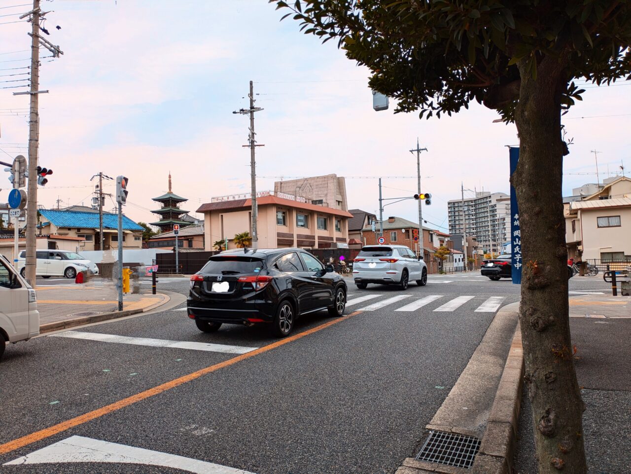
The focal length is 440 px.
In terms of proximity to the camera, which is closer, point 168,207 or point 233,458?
point 233,458

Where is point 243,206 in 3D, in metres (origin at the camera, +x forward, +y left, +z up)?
(43.25, 7.09, 3.00)

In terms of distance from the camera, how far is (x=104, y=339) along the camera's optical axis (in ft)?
26.1

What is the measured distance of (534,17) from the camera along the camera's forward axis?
2447 millimetres

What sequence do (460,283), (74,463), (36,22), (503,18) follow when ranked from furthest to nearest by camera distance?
1. (460,283)
2. (36,22)
3. (74,463)
4. (503,18)

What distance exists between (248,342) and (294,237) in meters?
37.9

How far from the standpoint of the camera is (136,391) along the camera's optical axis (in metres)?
4.86

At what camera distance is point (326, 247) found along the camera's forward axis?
167ft

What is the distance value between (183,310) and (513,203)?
8954mm

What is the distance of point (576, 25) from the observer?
7.45 ft

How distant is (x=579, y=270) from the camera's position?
115 ft

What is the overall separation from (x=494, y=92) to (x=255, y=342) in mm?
5450

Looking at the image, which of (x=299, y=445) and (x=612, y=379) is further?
(x=612, y=379)

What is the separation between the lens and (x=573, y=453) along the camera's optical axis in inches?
88.7

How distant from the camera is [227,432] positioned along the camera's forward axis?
3.71m

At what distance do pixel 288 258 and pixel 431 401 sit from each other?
4.66 meters

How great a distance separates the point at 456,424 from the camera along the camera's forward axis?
3.86 meters

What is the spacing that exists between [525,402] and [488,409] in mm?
447

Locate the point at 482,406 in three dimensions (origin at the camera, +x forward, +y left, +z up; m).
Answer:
(4.29, -1.62, -1.65)

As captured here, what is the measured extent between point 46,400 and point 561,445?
4.77 metres

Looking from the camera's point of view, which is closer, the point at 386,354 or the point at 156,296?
the point at 386,354

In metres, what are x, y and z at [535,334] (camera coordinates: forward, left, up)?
(2.33, -1.17, -0.51)

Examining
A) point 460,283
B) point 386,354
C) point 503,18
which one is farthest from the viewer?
point 460,283
